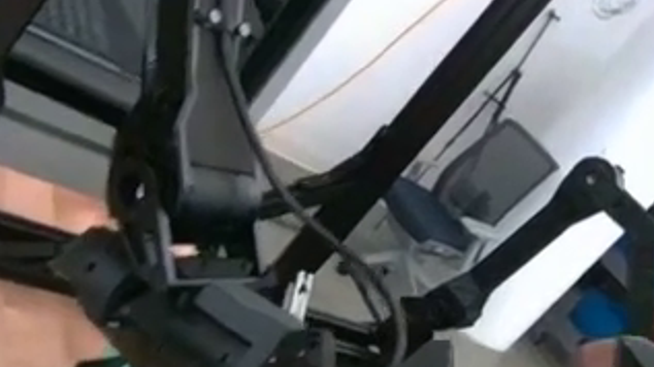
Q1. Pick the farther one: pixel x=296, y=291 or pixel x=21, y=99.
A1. pixel x=21, y=99

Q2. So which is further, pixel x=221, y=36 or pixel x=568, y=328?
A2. pixel x=568, y=328

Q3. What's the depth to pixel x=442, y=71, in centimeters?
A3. 66.1

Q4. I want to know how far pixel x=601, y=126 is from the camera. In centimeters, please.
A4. 323.8

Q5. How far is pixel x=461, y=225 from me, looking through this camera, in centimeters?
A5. 334.6

